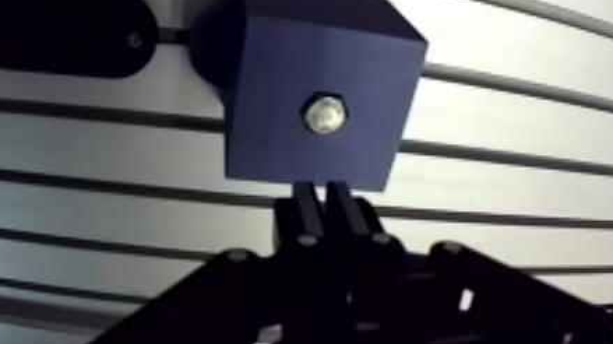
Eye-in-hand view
| distance from camera to the blue block at x=267, y=63 | 0.206 metres |
| viewer distance to pixel x=235, y=76 | 0.216 metres |
| nearer of pixel x=427, y=341 and pixel x=525, y=139 | pixel x=427, y=341 |
| farther object (pixel x=281, y=92 | pixel x=588, y=35) | pixel x=588, y=35 |
| pixel x=175, y=251 camera depth | 0.352 metres |
| distance camera to pixel x=387, y=134 | 0.231 metres |
